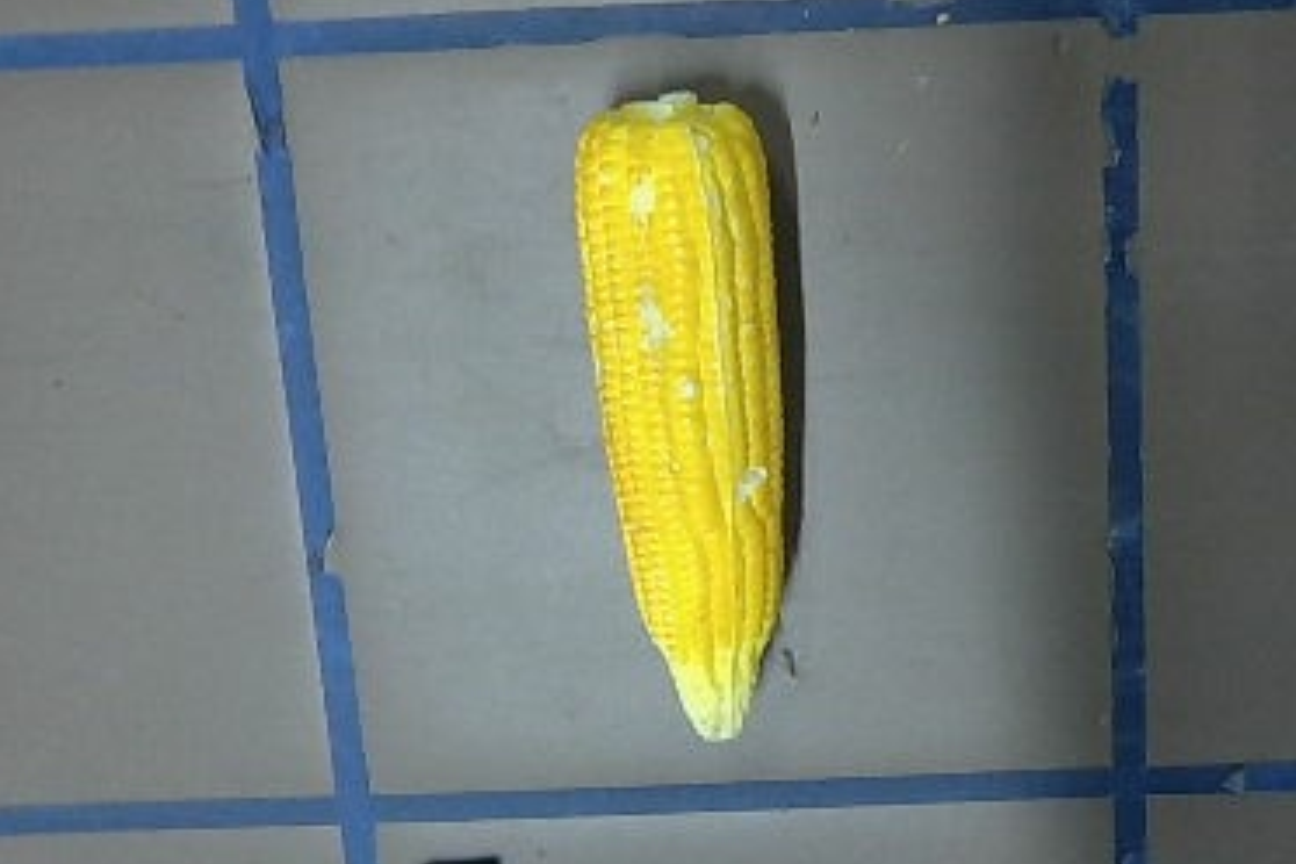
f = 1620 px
**Tell me the width of the corn in the real world. Tell me briefly.**
Somewhere near 0.048 m.

**Can you estimate how long the corn is? Answer in a sentence.**
I make the corn about 0.181 m.

**Give me the range from the camera to the corn. Tell me briefly.**
Looks like 0.411 m.

